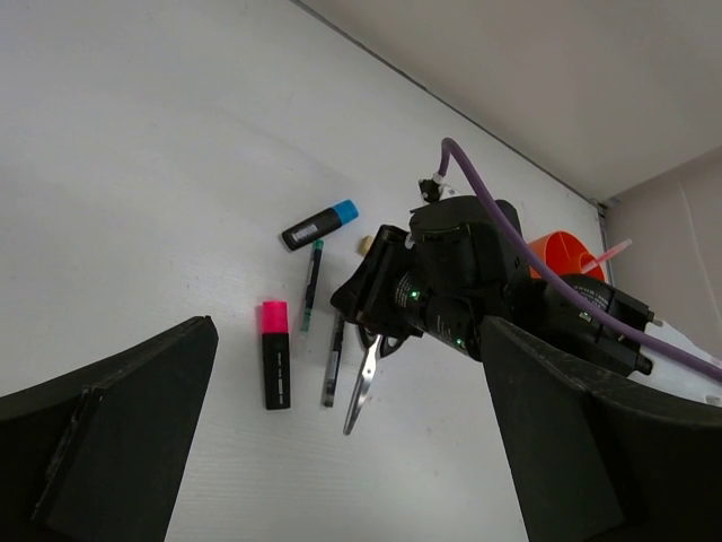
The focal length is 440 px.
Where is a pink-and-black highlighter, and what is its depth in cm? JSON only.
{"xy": [274, 311], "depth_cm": 43.5}
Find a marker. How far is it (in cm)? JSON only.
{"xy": [334, 360], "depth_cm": 46.6}
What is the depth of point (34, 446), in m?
0.07
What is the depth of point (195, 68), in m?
0.49
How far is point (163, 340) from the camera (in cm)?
11.6
